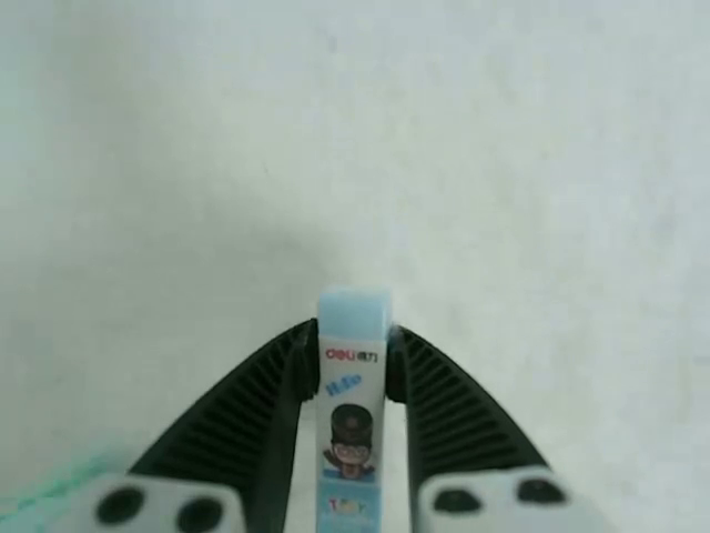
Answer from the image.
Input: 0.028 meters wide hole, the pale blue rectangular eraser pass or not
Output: yes
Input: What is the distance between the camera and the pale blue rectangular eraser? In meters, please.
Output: 0.129 meters
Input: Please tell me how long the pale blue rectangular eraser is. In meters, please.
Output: 0.019 meters
